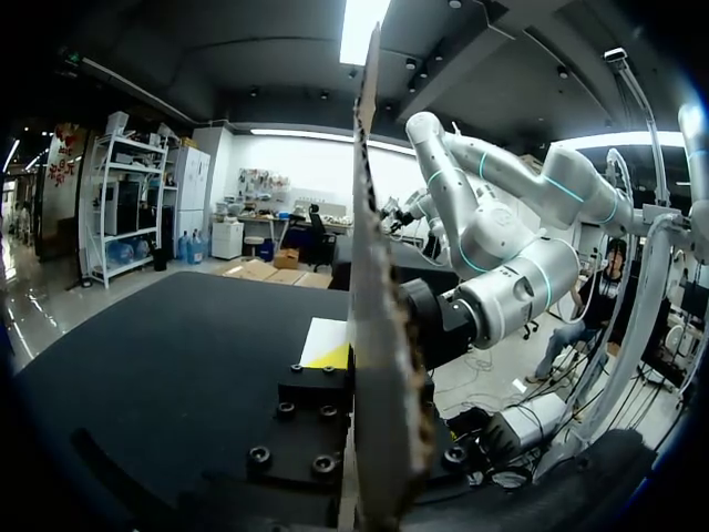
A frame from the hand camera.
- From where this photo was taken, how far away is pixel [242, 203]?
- 434 centimeters
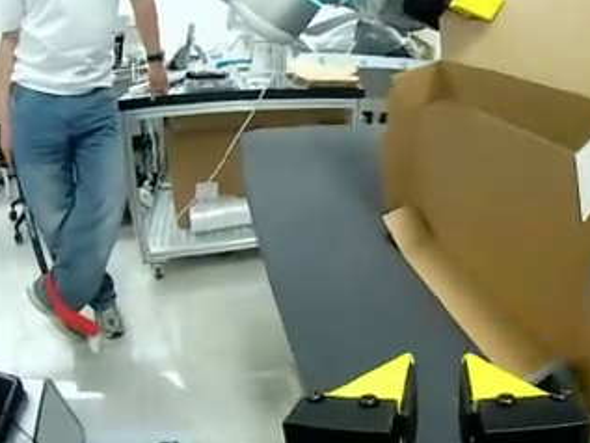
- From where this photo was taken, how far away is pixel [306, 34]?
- 294 centimeters
